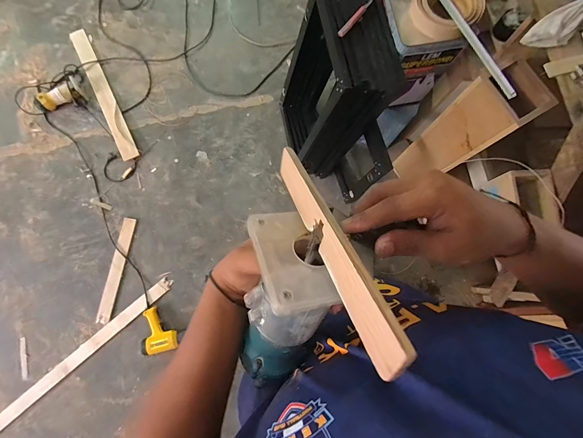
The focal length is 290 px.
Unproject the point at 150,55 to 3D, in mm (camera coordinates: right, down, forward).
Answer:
(-734, -849, 1523)

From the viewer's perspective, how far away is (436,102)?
1220mm

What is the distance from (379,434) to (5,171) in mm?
1917

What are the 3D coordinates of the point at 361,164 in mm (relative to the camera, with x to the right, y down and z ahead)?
(340, -266, 1423)

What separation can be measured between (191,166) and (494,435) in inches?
56.69

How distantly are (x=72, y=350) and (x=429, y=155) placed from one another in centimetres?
175.2

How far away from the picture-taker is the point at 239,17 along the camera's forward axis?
1.610 m

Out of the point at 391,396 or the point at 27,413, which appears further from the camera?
the point at 27,413

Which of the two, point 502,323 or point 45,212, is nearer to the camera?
point 502,323

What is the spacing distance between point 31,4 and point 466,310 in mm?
2467

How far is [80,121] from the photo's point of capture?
1489 mm

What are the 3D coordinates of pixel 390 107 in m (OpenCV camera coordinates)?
(0.405, -0.453, 1.195)

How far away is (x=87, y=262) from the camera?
1330 millimetres

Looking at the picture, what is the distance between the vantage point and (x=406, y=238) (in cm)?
23.1

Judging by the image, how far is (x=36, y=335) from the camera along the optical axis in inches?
50.38

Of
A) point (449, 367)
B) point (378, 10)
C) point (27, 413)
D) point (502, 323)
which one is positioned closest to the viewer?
point (449, 367)

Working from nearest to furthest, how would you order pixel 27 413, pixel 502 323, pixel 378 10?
pixel 502 323, pixel 378 10, pixel 27 413

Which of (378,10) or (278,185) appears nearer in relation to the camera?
(378,10)

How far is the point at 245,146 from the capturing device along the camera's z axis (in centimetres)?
147.6

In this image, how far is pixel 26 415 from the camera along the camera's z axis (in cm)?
124.6

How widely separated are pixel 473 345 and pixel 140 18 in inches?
81.25

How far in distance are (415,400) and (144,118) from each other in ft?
5.466

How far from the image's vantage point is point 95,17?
1.618 meters
